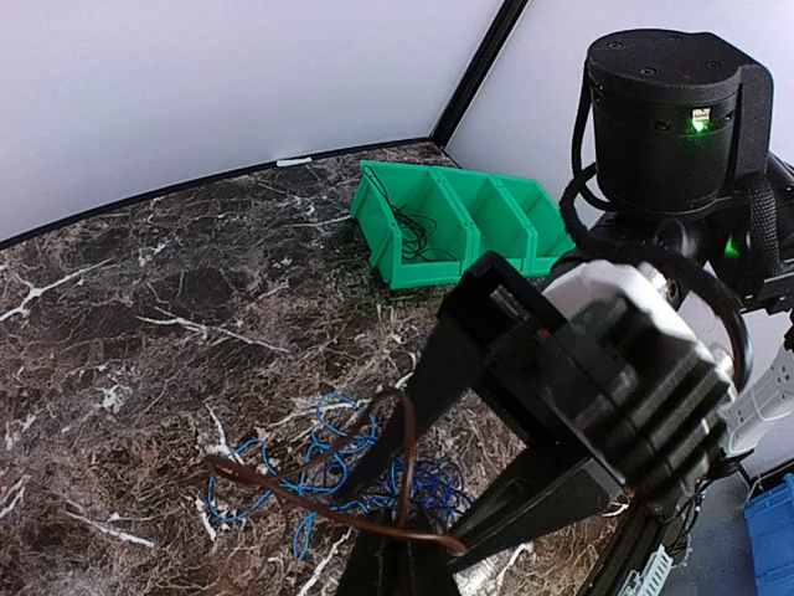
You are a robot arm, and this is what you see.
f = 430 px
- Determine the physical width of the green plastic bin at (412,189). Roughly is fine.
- around 15 cm
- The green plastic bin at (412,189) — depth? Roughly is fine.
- around 62 cm
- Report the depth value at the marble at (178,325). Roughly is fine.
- around 41 cm
